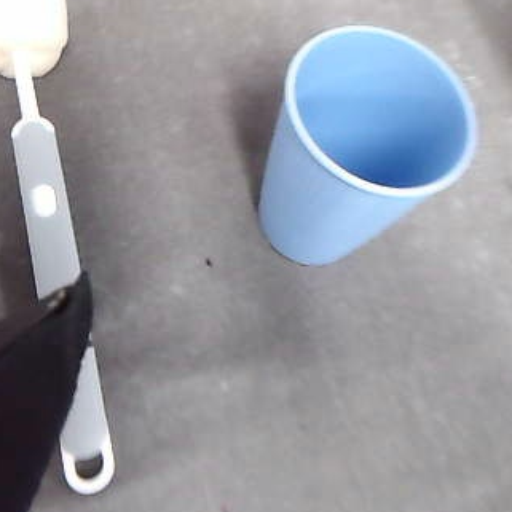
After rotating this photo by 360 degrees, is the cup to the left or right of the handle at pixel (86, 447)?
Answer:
right
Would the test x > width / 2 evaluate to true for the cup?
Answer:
yes
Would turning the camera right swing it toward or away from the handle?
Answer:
away from
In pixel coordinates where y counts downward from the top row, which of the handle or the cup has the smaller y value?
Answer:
the cup
